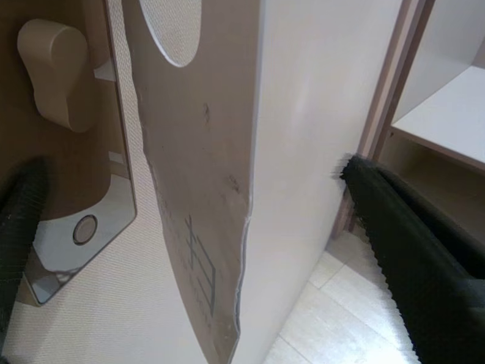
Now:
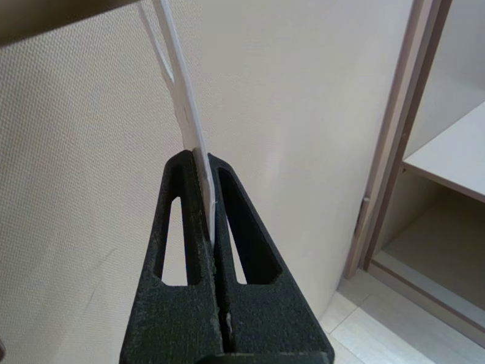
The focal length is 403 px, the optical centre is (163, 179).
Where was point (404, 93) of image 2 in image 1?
[397, 59]
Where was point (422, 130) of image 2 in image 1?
[410, 96]
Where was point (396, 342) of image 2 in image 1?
[379, 295]
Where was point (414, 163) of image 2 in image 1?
[401, 127]
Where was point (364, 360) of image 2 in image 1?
[352, 311]
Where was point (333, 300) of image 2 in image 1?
[322, 259]
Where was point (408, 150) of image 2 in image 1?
[396, 115]
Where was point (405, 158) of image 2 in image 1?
[394, 123]
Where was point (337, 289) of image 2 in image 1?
[325, 249]
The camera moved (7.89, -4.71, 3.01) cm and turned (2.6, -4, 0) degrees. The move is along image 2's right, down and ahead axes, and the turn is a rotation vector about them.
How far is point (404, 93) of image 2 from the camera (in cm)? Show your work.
Match in image 1: (397, 59)
Lens distortion: small
Without the rotation = (397, 59) rotated by (-2.6, 4, 0) degrees = (433, 74)
Shift in x = 433 - 404 = 29 px
Pixels from centre = 433 - 163 = 270 px
Depth = (focal length * move right - pixels from centre * move ahead) / shift = (403 * 7.89 - 270 * 3.01) / 29 = (3179.67 - 812.7) / 29 = 2366.97 / 29 = 81.6 cm
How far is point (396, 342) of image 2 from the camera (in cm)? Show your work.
Match in image 1: (379, 295)
Lens distortion: small
Without the rotation = (379, 295) rotated by (-2.6, 4, 0) degrees = (420, 320)
Shift in x = 420 - 396 = 24 px
Pixels from centre = 420 - 163 = 257 px
Depth = (focal length * move right - pixels from centre * move ahead) / shift = (403 * 7.89 - 257 * 3.01) / 24 = (3179.67 - 773.57) / 24 = 2406.1 / 24 = 100.3 cm
